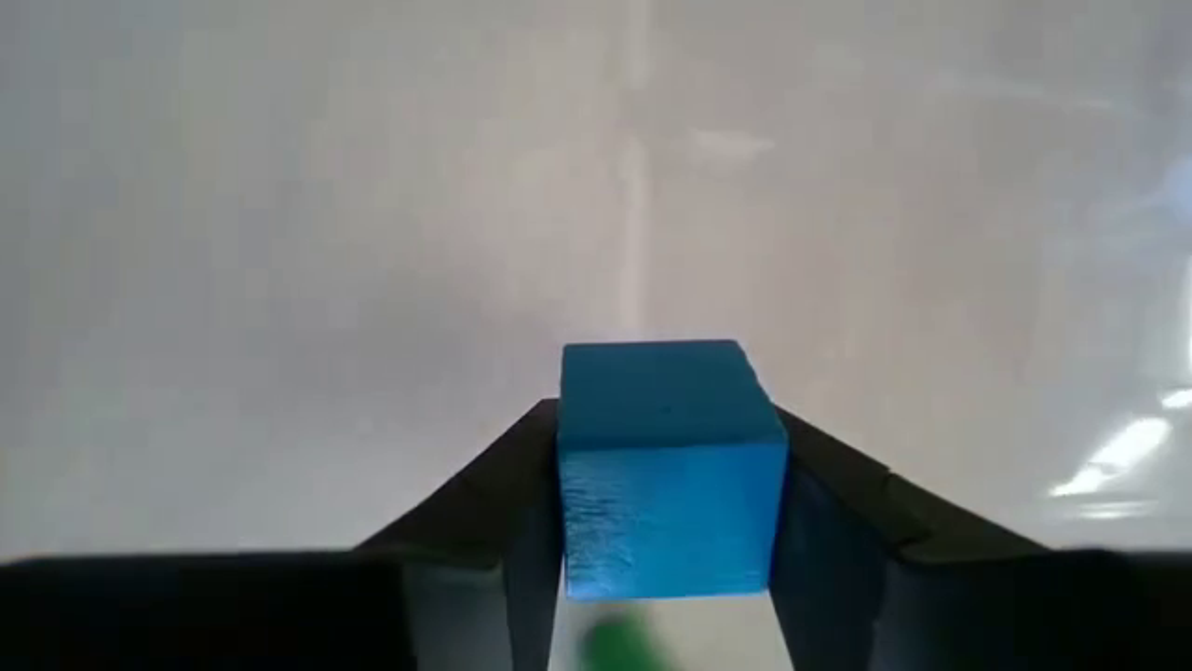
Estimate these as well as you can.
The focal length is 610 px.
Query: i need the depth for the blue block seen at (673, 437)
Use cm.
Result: It's roughly 8.3 cm from the lens.
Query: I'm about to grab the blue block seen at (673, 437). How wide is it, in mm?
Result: I'd put it at 31 mm.
